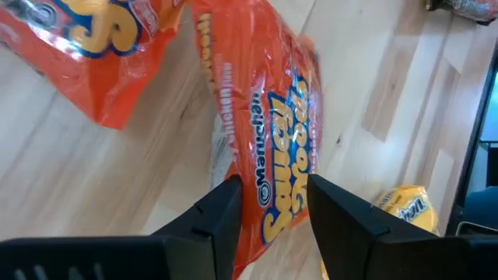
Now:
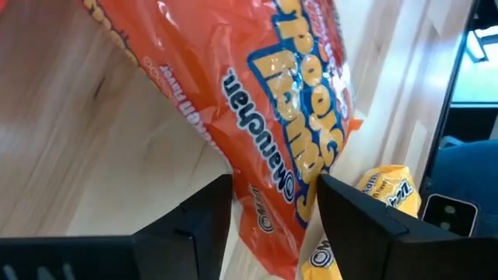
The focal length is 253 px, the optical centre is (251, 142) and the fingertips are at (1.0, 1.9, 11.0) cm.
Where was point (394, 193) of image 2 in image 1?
[407, 206]
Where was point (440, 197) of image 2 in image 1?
[470, 225]
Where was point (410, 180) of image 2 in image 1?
[425, 198]
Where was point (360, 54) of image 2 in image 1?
[375, 90]
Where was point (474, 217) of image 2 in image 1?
out of view
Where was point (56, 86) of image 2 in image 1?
[162, 109]
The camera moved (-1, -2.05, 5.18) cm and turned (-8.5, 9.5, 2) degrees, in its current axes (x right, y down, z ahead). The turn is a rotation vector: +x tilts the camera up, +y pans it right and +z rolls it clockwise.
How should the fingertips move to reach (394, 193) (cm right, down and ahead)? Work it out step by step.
Match in image 1: (407, 206)
Lens distortion: small
Corrected for the turn = (407, 206) rotated by (8.5, -9.5, -2) degrees = (352, 159)
Disparity in x = 352 − 394 = -42 px
Pixels from centre = 352 − 251 = 101 px
Depth = (focal length × move right − pixels from centre × move ahead) ÷ disparity = (253 × (-1) − 101 × 5.18) ÷ (-42) = (-253 − 523.18) ÷ (-42) = -776.18 ÷ (-42) = 18.5 cm
Right of the camera = (x − centre x) × depth ÷ focal length = (394 − 251) × 18.5 ÷ 253 = 10.5 cm
Down from the camera = (y − centre y) × depth ÷ focal length = (193 − 142) × 18.5 ÷ 253 = 3.7 cm
Offset = (right, down, depth) − fingertips = (10.5, 3.7, 18.5) − (1.0, 1.9, 11.0) = (9.5, 1.8, 7.5) cm
Is that point where the fingertips would close? no
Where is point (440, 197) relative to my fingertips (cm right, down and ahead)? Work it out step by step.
Match in image 1: (470, 225)
Lens distortion: small
Corrected for the turn = (470, 225) rotated by (8.5, -9.5, -2) degrees = (402, 172)
Disparity in x = 402 − 440 = -38 px
Pixels from centre = 402 − 251 = 151 px
Depth = (focal length × move right − pixels from centre × move ahead) ÷ disparity = (253 × (-1) − 151 × 5.18) ÷ (-38) = (-253 − 782.18) ÷ (-38) = -1035.18 ÷ (-38) = 27.2 cm
Right of the camera ≈ 20.6 cm
Down from the camera ≈ 6.1 cm
Offset = (right, down, depth) − fingertips = (20.6, 6.1, 27.2) − (1.0, 1.9, 11.0) = (19.6, 4.2, 16.2) cm
Is that point where the fingertips would close? no
